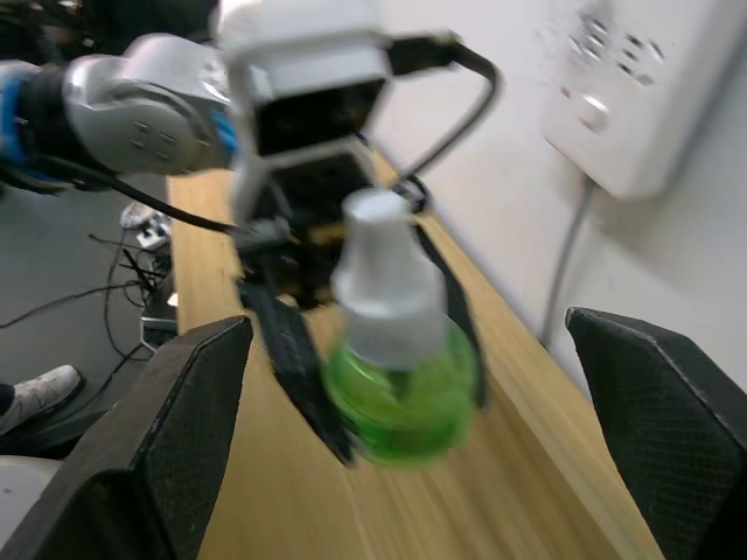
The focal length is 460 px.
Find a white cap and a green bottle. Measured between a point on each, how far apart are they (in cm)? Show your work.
White cap: pixel (390, 292), depth ≈ 10.9 cm
Green bottle: pixel (400, 372), depth ≈ 12.1 cm
Difference across the image ≈ 2.2 cm
Depth difference = 12.1 − 10.9 = 1.2 cm
Straight-line distance = √(difference across the image² + depth difference²) = √(2.2² + 1.2²) = 2.5 cm
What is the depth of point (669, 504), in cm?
7.0
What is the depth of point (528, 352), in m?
0.373
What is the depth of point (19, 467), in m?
0.320
